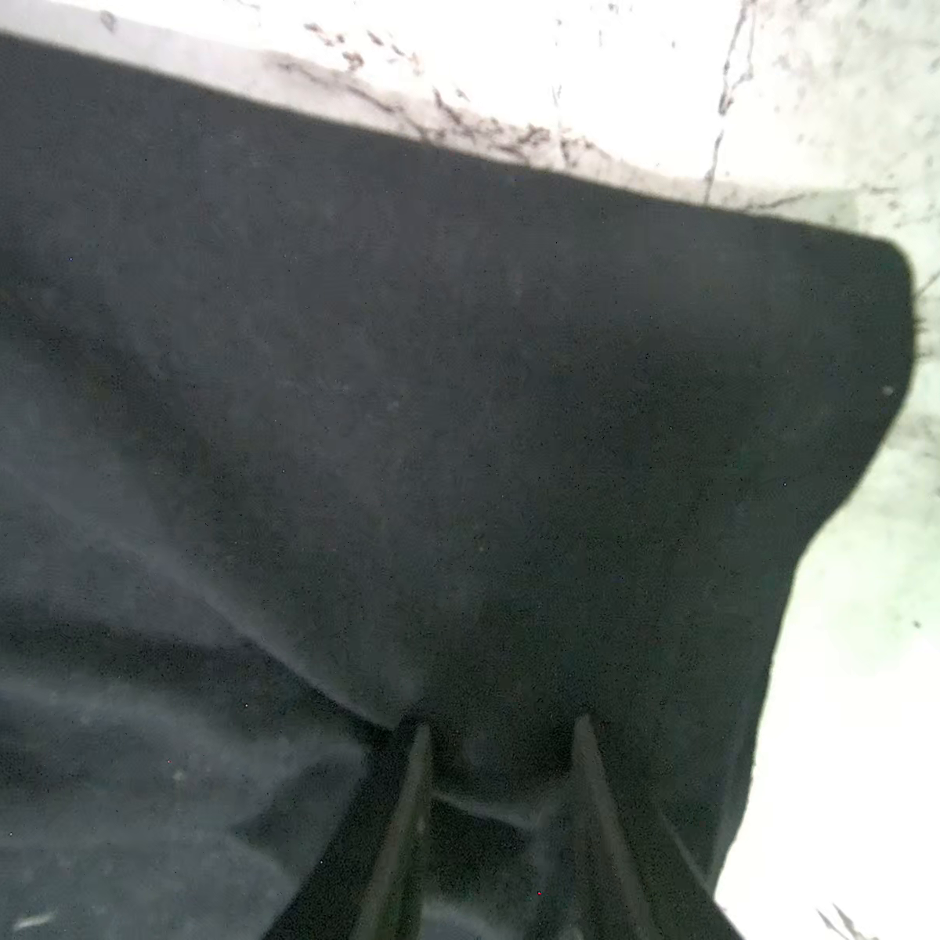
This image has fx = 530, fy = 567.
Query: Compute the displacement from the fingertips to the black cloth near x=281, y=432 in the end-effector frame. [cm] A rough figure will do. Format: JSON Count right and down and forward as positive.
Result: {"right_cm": -4, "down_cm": -5, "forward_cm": 1}
